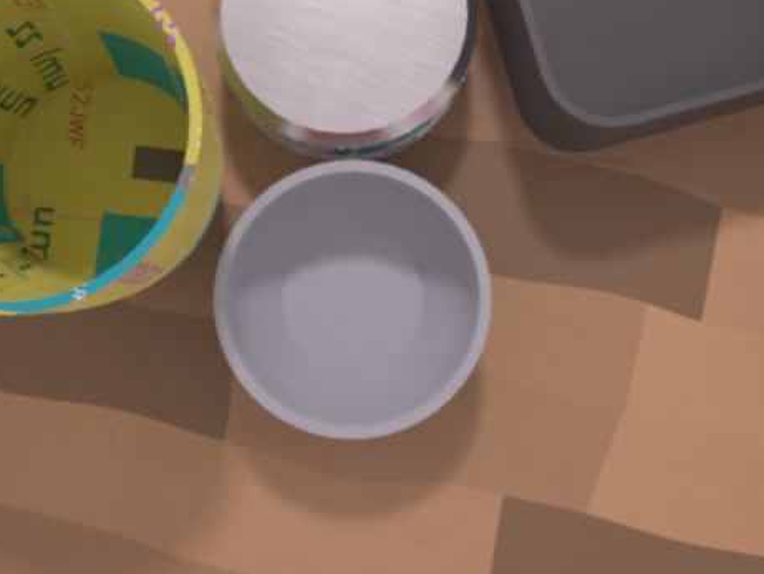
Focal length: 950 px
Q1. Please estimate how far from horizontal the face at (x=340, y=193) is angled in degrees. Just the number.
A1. 60

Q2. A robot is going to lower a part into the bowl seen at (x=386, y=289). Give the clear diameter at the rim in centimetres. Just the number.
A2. 7.7

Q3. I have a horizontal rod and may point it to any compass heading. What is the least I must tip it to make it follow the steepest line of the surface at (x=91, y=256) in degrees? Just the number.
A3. 0

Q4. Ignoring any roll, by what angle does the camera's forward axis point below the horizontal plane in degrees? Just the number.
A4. 88

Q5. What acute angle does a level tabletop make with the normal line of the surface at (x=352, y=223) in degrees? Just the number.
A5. 53

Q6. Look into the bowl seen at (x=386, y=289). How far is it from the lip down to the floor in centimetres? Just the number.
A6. 2.9

